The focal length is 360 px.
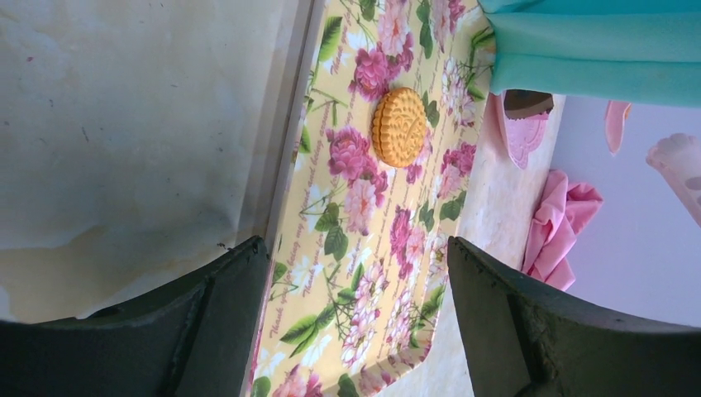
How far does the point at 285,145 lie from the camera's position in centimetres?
16.2

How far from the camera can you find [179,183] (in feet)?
0.43

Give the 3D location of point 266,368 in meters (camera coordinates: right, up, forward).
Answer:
(-0.046, -0.086, 0.180)

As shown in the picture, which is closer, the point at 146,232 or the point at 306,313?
the point at 146,232

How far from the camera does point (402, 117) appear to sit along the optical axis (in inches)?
8.32

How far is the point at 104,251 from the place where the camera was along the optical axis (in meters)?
0.12

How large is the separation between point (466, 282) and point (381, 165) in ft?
0.38

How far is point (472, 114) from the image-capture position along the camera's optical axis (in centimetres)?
31.8

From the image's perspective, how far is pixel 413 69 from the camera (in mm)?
234

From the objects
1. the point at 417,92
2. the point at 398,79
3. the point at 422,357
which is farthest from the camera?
the point at 422,357

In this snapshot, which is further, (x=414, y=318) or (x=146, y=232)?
(x=414, y=318)

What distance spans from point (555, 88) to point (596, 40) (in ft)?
0.13

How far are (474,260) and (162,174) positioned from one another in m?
0.11

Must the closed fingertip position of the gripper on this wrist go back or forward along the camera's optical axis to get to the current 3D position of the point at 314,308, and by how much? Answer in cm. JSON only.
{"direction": "forward", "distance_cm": 5.2}

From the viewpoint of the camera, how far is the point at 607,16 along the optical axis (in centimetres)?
21.0

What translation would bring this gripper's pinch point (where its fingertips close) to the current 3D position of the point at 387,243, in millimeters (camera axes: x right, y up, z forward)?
(22, -12, 100)

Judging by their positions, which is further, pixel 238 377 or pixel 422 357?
pixel 422 357

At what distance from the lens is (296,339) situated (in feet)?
0.64

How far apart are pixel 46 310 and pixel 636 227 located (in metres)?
0.88

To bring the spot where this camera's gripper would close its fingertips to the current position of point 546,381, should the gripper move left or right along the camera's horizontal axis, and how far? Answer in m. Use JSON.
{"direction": "right", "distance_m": 0.038}

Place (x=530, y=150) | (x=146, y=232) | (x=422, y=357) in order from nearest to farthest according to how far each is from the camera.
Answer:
(x=146, y=232), (x=422, y=357), (x=530, y=150)

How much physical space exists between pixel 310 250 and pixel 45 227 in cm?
11.1

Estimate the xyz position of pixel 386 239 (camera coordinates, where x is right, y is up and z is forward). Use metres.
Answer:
(0.021, -0.028, 0.247)

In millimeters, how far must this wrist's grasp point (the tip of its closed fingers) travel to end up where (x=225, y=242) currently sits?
55

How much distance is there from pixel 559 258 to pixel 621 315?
0.68 metres

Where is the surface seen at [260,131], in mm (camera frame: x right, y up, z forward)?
(-41, 29, 154)

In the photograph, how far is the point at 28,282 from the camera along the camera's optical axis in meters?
0.10
